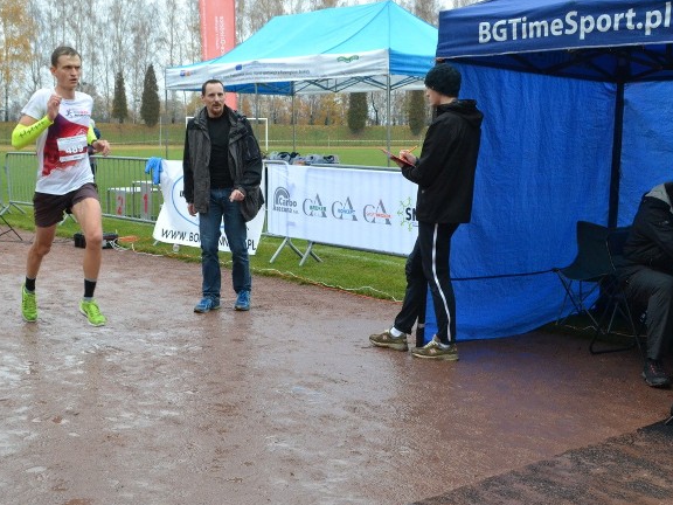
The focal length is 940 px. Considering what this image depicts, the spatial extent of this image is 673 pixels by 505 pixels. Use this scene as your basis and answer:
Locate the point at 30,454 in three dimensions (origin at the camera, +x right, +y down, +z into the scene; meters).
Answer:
(-1.57, 1.03, 4.82)

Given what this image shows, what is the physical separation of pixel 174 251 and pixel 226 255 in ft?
2.34

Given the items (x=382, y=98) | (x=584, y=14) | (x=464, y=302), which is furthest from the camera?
(x=382, y=98)

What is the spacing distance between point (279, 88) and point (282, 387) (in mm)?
15248

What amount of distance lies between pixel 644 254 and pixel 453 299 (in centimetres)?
142

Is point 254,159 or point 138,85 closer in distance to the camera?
point 254,159

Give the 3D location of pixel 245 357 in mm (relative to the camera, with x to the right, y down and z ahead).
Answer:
(-671, 775, 6953)

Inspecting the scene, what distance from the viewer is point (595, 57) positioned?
26.8ft

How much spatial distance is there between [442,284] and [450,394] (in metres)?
1.03

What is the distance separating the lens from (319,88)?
2042 cm

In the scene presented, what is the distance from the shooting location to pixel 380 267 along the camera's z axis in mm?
11280

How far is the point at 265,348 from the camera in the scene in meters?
7.22

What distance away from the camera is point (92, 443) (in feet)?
16.4

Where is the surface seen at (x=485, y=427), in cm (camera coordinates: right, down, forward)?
(86, 100, 539)

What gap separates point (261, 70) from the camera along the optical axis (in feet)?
50.3

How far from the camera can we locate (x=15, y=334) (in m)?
7.60

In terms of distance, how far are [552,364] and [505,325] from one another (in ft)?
3.22

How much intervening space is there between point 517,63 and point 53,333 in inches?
171

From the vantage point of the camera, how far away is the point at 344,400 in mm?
5884

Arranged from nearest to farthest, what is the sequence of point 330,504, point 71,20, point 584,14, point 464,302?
point 330,504, point 584,14, point 464,302, point 71,20

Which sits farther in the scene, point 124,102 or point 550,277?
point 124,102

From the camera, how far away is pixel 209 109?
8.22 meters
